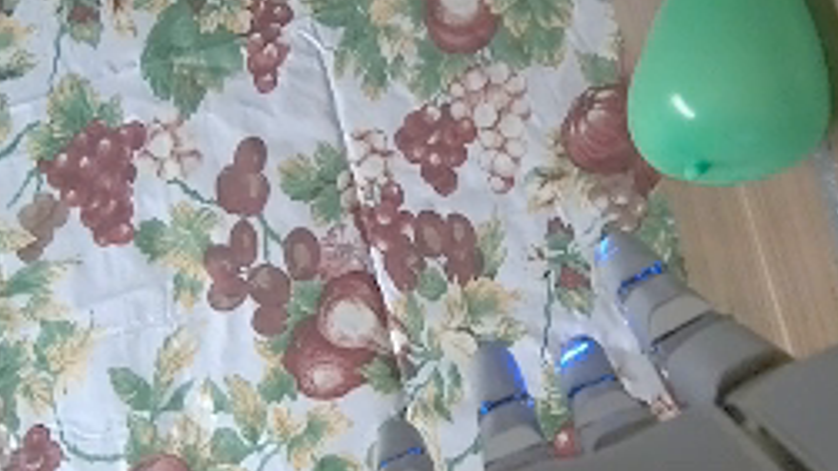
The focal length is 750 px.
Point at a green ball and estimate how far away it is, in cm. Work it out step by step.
Pixel: (726, 95)
Edges: (636, 66), (826, 66)
Size in the image = 826 - 636 = 190 px
Real size ≈ 6.2 cm
Distance = focal length · real size / size in the image = 750 · 6.2 / 190 = 24.5 cm
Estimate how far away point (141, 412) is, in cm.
52.9
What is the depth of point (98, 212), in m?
0.551
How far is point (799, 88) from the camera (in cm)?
24.5
